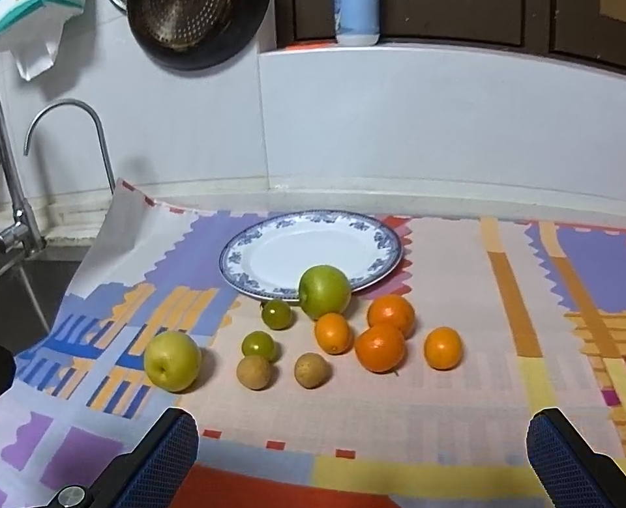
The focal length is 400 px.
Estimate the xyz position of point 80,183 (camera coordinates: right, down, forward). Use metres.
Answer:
(-0.457, -0.144, 0.686)

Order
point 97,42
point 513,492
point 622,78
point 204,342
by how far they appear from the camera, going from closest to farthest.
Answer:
point 513,492 → point 204,342 → point 622,78 → point 97,42

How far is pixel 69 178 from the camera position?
0.684 m

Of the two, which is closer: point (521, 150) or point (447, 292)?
point (447, 292)

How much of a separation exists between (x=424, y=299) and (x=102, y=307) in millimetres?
376

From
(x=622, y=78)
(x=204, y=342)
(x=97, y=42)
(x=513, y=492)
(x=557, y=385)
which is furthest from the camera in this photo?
(x=97, y=42)

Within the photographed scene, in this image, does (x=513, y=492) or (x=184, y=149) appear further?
(x=184, y=149)

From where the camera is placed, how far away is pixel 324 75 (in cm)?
50.6

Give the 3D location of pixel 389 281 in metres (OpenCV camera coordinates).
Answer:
(0.084, 0.029, 0.433)

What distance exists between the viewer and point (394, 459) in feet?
0.787

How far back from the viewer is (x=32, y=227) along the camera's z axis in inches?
25.50

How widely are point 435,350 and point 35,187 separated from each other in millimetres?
852

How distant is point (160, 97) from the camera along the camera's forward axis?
569 mm

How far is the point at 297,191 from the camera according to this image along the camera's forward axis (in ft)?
1.931

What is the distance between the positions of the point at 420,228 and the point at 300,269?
0.182 metres

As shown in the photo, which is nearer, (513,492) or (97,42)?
(513,492)

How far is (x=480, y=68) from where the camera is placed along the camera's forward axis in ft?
1.481

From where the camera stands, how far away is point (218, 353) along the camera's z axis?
1.157 ft

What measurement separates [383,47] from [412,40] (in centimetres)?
7.7

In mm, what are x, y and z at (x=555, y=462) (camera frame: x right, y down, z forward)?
(59, 51, 76)

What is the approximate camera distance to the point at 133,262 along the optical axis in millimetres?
531

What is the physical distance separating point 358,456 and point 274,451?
5.8 cm

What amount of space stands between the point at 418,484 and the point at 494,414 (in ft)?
0.280
